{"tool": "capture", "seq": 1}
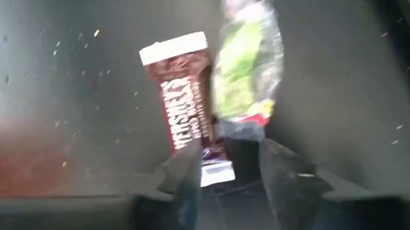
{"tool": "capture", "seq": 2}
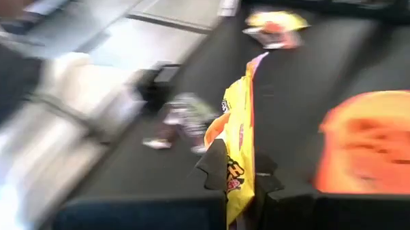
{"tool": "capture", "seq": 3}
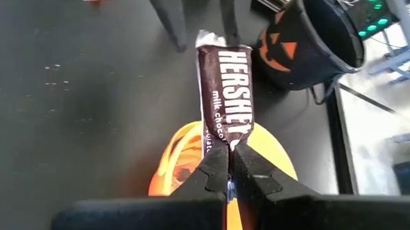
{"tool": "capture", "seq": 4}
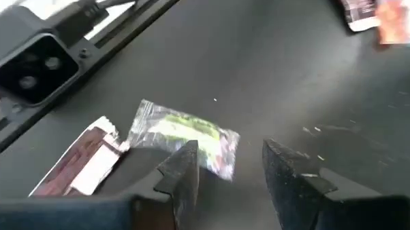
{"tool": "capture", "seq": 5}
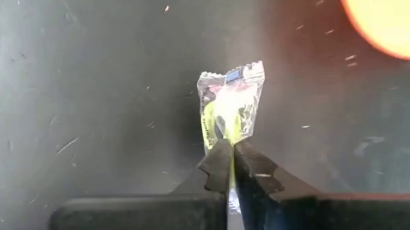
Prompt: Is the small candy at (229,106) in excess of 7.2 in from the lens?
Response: No.

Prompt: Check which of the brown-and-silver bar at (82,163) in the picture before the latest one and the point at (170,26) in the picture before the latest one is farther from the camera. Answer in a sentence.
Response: I'd go with the point at (170,26) in the picture before the latest one.

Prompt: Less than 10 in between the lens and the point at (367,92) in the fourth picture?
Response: Yes.

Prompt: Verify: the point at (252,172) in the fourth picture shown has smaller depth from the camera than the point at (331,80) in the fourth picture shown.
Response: Yes.

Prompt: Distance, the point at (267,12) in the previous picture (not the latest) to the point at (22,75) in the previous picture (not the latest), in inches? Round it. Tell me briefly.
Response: Roughly 8 in in a straight line.

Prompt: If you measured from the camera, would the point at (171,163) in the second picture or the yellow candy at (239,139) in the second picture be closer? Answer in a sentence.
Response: It looks like the yellow candy at (239,139) in the second picture is nearer.

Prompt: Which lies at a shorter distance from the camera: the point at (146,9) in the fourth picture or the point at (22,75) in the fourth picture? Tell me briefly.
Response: The point at (22,75) in the fourth picture.

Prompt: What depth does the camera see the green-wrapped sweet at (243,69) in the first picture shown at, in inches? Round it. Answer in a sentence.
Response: I'd estimate 4 in.

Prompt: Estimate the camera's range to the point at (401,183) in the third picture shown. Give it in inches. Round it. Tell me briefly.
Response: Maybe 88 in.

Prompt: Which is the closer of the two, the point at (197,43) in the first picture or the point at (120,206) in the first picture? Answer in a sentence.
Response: That would be the point at (120,206) in the first picture.

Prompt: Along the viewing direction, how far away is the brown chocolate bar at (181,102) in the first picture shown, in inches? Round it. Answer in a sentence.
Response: It's roughly 4 in from the lens.

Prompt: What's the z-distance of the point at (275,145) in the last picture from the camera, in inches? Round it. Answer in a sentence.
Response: It's about 5 in away.

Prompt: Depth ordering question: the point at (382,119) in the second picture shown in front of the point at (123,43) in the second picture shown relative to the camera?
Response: Yes.

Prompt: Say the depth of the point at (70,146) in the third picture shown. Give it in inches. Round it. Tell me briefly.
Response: 10 in or so.

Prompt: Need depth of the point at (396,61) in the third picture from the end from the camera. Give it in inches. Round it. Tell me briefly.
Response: Depth: 101 in.

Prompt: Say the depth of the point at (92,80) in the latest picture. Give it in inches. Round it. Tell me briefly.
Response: Close to 5 in.

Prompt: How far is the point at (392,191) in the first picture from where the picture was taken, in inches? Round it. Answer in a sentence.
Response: It's roughly 4 in from the lens.

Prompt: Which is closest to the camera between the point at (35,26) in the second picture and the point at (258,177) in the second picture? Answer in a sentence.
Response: I'd say the point at (258,177) in the second picture.

